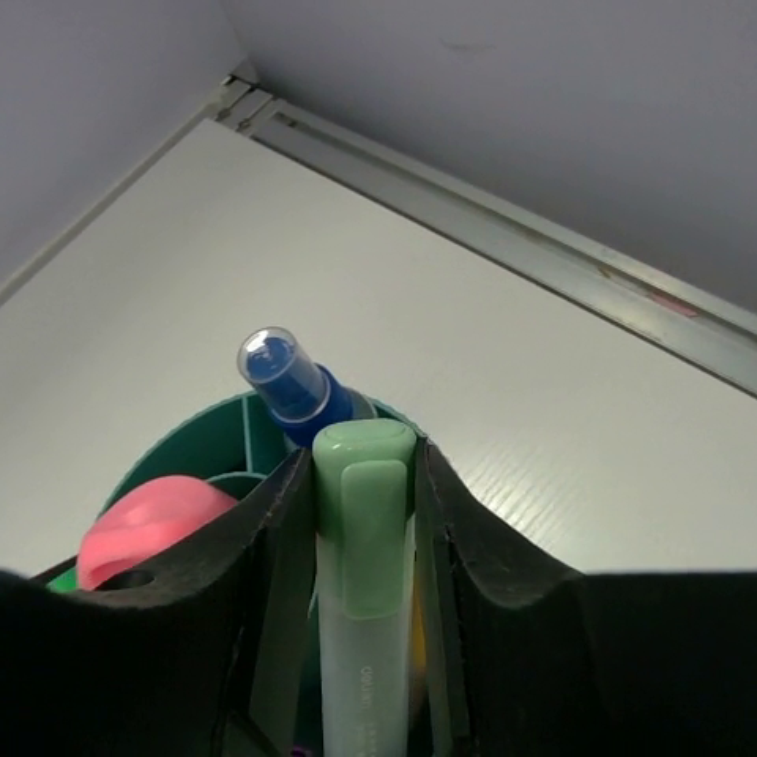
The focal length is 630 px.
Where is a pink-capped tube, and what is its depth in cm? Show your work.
Pixel: (152, 533)
Edge pixels: (78, 559), (212, 485)
Span in the image = sqrt((212 - 78)**2 + (559 - 485)**2) = 153 px
Physical span ~ 3.7 cm
Distance from the camera = focal length * physical span / span in the image = 630 * 3.7 / 153 = 15.2 cm
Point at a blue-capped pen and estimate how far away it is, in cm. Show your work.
Pixel: (283, 379)
Edge pixels: (271, 414), (320, 365)
Span in the image = sqrt((320 - 271)**2 + (414 - 365)**2) = 69 px
Physical span ~ 1.9 cm
Distance from the camera = focal length * physical span / span in the image = 630 * 1.9 / 69 = 17.3 cm
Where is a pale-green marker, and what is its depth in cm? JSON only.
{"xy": [361, 552], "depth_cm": 13.8}
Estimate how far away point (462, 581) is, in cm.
7.7
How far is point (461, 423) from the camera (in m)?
0.317
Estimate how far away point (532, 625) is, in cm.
4.3
